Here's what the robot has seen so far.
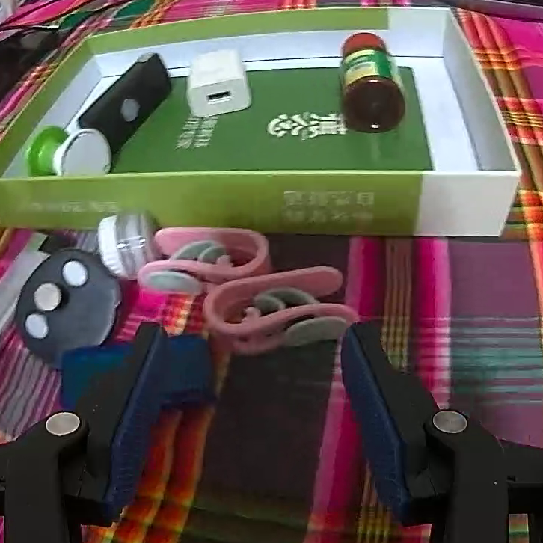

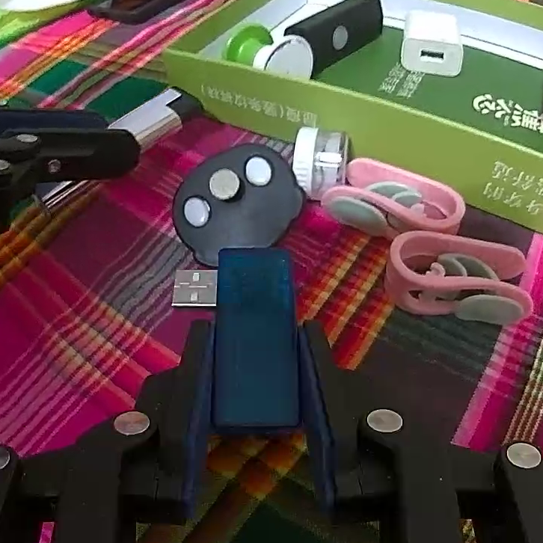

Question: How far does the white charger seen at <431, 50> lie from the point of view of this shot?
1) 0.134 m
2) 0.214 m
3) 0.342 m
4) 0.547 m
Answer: 2

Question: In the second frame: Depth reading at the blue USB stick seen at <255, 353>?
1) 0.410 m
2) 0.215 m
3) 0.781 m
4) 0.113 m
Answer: 4

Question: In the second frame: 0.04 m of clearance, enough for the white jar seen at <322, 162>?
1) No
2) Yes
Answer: 2

